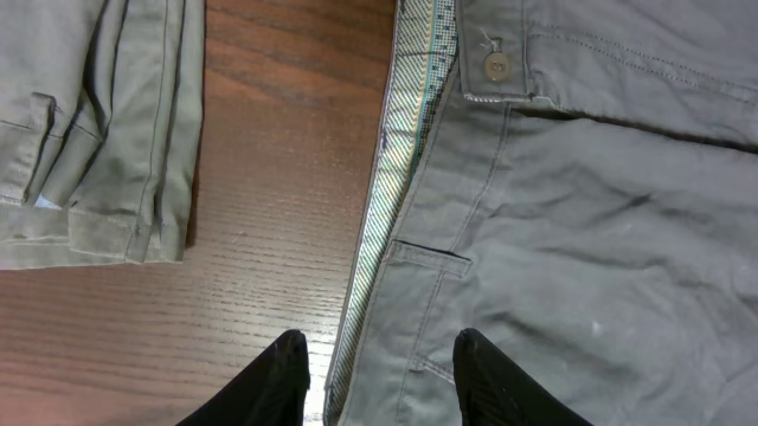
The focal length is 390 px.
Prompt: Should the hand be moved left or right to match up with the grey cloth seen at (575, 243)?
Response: Easy: right.

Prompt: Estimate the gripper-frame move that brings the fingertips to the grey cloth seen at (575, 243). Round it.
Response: The gripper should go 12 centimeters right, 4 centimeters down and 13 centimeters forward.

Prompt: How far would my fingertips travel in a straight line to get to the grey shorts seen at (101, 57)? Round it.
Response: Distance is 19 centimeters.

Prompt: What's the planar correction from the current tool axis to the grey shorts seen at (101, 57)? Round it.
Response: You'd move 13 centimeters left and 6 centimeters up.

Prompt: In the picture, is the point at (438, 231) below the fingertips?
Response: No.

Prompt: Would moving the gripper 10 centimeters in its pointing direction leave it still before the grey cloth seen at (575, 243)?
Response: yes

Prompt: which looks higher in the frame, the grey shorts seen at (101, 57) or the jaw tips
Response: The grey shorts seen at (101, 57) is higher in the frame.

